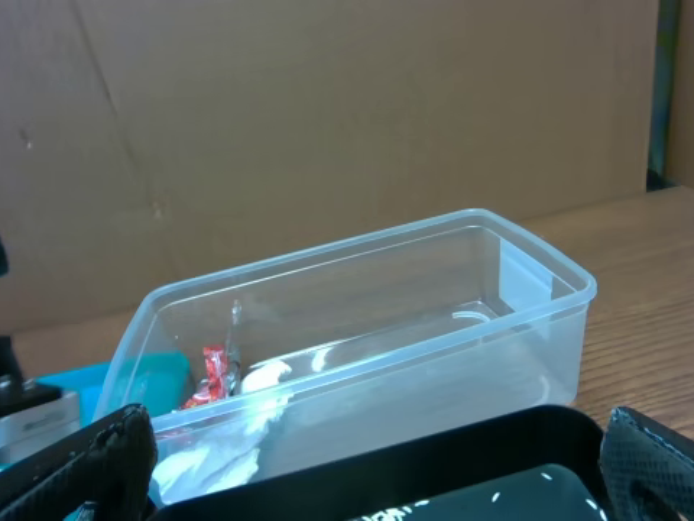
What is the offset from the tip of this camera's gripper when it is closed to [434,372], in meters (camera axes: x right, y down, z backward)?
(0.047, 0.032, -0.182)

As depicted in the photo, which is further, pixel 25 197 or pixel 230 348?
pixel 25 197

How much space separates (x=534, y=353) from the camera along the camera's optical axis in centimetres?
29.0

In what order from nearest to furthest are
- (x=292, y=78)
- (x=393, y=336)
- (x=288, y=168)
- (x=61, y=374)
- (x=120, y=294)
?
(x=393, y=336) → (x=61, y=374) → (x=292, y=78) → (x=288, y=168) → (x=120, y=294)

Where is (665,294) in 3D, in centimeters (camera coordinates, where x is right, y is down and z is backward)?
(30.2, 3.2, -42.2)

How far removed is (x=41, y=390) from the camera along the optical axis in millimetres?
248

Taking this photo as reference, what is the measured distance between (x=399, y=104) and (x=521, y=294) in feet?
0.95

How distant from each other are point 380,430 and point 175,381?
184 millimetres

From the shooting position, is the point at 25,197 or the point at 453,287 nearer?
the point at 453,287

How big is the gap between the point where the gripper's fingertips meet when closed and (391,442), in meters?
0.22

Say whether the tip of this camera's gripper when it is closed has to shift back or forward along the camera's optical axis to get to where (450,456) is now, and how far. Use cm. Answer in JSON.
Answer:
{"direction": "forward", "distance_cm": 18.2}

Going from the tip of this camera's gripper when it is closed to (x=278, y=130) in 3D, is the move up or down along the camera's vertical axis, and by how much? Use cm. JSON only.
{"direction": "up", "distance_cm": 18.8}

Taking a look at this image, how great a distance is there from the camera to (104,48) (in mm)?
507

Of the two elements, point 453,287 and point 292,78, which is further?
point 292,78

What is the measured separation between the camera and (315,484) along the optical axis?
0.902 ft

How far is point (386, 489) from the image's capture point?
0.28 meters

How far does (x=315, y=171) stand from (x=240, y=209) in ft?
0.34

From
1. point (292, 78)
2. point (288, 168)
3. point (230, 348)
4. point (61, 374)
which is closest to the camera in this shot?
point (230, 348)

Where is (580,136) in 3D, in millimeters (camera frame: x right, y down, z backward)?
(314, -166, -607)

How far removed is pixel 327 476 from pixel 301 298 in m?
0.19

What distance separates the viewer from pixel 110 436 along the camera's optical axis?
0.08 metres

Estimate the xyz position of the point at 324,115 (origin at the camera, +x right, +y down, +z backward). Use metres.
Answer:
(-0.026, -0.173, -0.560)

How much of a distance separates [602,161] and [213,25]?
522mm

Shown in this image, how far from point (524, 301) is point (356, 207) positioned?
0.28m

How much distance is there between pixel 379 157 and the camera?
0.59 metres

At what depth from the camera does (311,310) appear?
44.9 centimetres

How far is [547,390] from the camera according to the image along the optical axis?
30.9 centimetres
